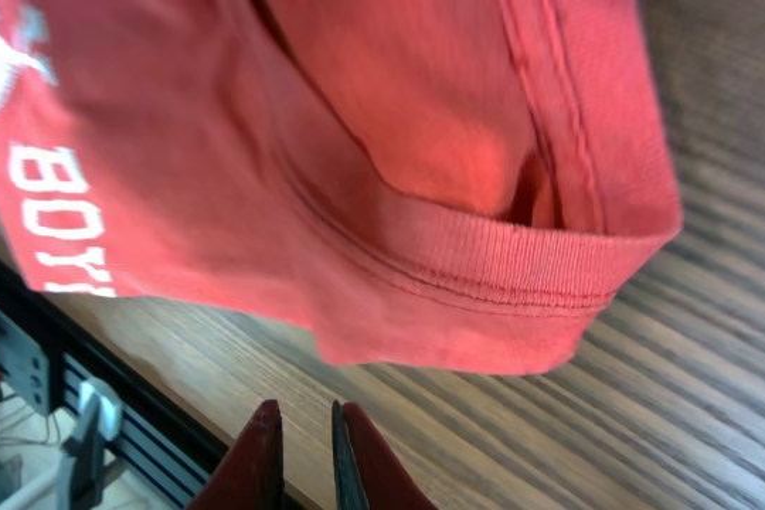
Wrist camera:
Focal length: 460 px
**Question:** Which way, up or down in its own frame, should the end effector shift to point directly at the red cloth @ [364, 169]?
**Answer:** up

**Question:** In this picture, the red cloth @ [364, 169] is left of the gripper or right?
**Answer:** right

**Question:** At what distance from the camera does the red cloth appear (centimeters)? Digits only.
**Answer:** 11.2

